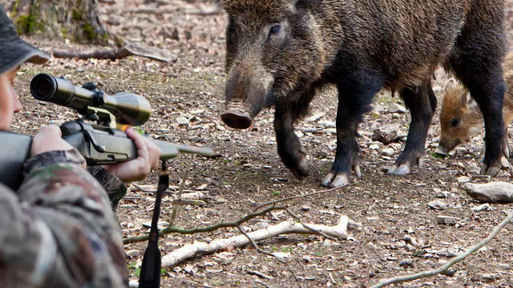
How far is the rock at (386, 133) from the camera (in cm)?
1371.9
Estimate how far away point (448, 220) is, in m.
9.289
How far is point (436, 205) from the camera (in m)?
10.043
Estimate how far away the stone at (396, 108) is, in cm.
1561.7
